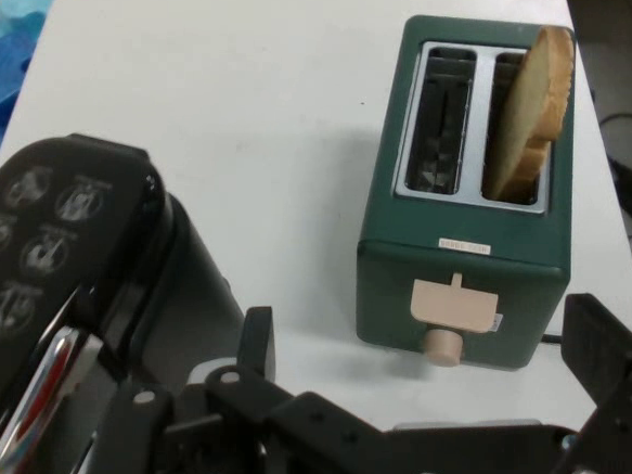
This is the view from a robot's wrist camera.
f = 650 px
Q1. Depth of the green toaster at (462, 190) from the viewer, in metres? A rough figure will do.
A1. 0.41 metres

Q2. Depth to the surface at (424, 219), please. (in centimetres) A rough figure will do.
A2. 40 centimetres

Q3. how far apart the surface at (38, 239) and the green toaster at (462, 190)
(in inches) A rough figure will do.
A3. 10 inches

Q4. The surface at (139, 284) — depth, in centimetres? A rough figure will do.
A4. 34 centimetres

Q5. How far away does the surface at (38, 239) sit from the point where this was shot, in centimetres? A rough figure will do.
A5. 32 centimetres

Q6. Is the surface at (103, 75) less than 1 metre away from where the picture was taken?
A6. Yep

